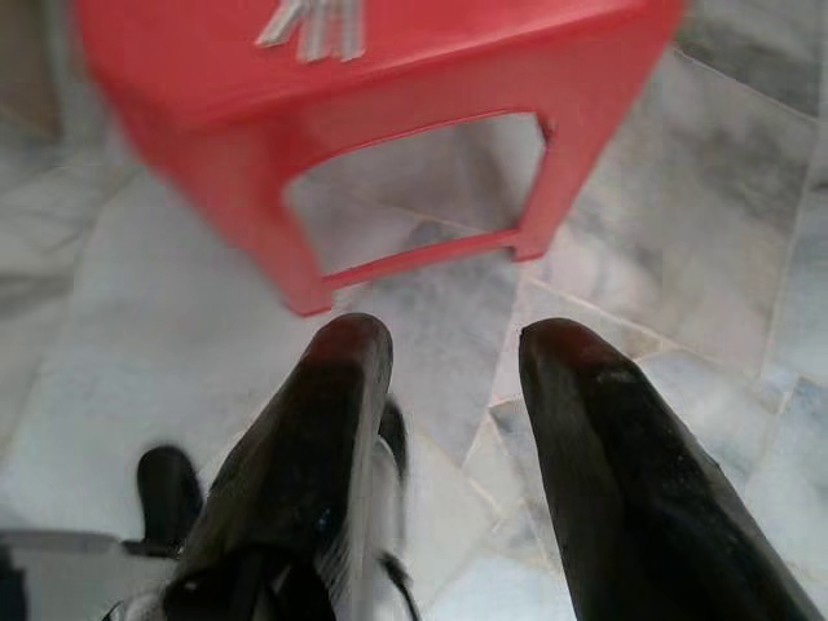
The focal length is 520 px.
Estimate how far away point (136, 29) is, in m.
0.209
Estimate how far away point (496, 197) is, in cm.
64.8
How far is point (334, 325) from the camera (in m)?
0.101
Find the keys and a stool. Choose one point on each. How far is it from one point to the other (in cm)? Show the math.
Keys: pixel (311, 20), depth ≈ 20.6 cm
Stool: pixel (232, 79), depth ≈ 20.6 cm
Offset in the image plane ≈ 3.9 cm
Depth offset = 20.6 − 20.6 = 0.0 cm
Distance = √(offset in the image plane² + depth offset²) = √(3.9² + 0.0²) = 3.9 cm
